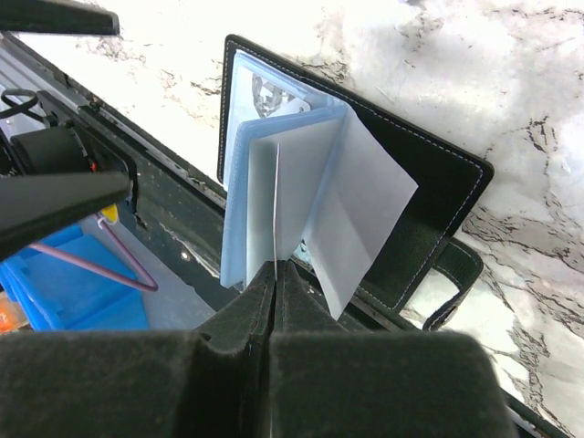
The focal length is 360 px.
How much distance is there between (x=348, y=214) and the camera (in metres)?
0.165

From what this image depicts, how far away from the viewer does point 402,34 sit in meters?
0.147

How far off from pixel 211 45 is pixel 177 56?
3.9 centimetres

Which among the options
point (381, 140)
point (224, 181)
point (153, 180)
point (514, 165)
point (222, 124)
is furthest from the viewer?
point (153, 180)

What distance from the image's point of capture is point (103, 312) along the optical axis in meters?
0.465

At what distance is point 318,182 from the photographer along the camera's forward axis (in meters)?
0.181

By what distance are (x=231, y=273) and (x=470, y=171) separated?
118mm

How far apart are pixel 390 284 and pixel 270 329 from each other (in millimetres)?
139

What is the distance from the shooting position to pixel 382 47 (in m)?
0.155

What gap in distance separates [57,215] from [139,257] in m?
0.364

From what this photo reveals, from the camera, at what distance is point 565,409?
170 millimetres

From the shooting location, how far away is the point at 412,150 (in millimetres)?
162

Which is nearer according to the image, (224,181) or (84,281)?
(224,181)

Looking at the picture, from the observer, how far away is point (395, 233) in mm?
188

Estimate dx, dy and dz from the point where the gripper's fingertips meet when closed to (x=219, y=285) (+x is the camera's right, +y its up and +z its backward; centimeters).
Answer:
(-6.5, -4.1, -19.1)

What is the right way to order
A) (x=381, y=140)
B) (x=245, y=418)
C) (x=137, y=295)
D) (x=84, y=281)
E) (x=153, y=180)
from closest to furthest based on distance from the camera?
1. (x=245, y=418)
2. (x=381, y=140)
3. (x=153, y=180)
4. (x=84, y=281)
5. (x=137, y=295)

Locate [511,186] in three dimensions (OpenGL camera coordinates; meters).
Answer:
(0.088, 0.014, -0.145)

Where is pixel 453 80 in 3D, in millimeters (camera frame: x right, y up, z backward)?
(63, 56, -142)

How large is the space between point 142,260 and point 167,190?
15.5 cm

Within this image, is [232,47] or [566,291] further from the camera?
[232,47]

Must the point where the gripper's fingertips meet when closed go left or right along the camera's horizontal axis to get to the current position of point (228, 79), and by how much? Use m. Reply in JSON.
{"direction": "left", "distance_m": 0.035}

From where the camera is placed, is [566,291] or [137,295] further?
[137,295]

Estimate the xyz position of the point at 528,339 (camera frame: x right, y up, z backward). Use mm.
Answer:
(111, -56, -167)

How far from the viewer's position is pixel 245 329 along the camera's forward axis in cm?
7.8

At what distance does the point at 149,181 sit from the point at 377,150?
269mm

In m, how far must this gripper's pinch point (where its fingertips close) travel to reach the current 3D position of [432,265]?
0.083

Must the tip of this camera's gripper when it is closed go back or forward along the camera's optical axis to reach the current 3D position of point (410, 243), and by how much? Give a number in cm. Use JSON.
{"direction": "forward", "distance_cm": 3.5}
